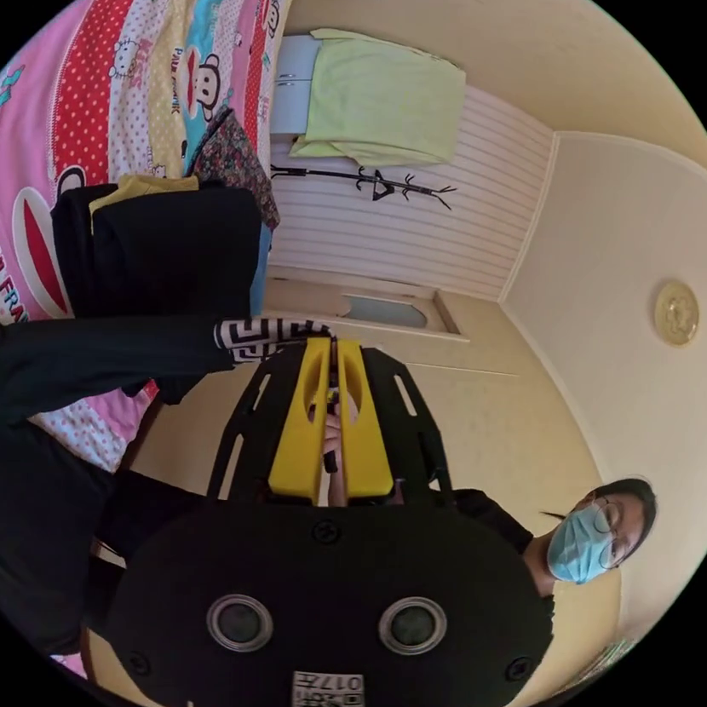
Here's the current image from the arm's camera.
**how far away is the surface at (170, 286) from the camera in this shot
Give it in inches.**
Close to 11.6 inches.

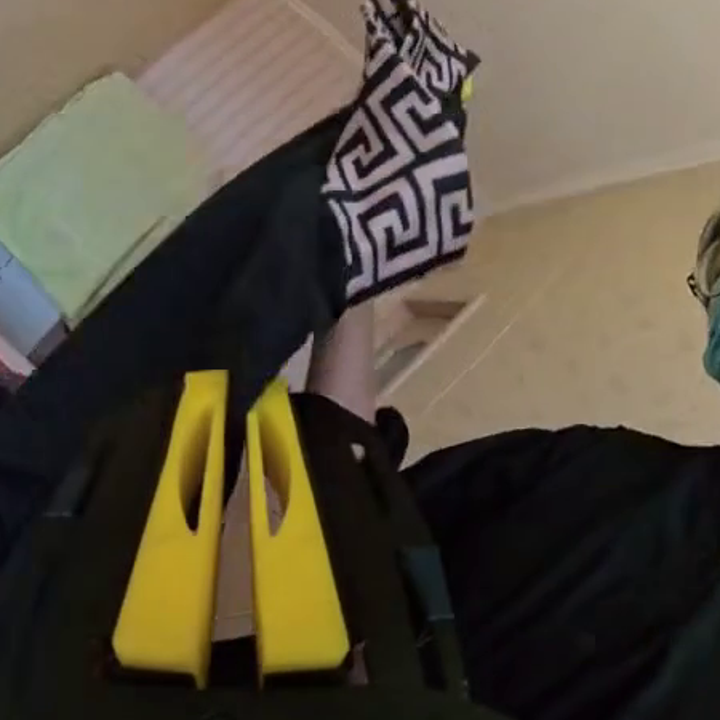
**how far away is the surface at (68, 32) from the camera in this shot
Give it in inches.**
Close to 60.2 inches.

